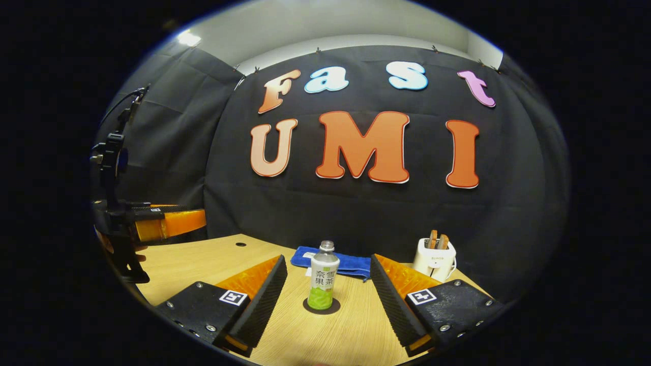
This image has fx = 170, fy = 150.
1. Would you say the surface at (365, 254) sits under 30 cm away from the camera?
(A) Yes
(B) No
B
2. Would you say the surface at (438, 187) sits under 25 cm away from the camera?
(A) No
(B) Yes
A
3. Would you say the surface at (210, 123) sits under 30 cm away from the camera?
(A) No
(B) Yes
A
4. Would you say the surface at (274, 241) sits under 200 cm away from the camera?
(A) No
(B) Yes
B
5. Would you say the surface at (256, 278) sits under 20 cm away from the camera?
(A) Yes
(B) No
A
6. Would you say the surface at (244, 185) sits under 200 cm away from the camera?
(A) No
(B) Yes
B
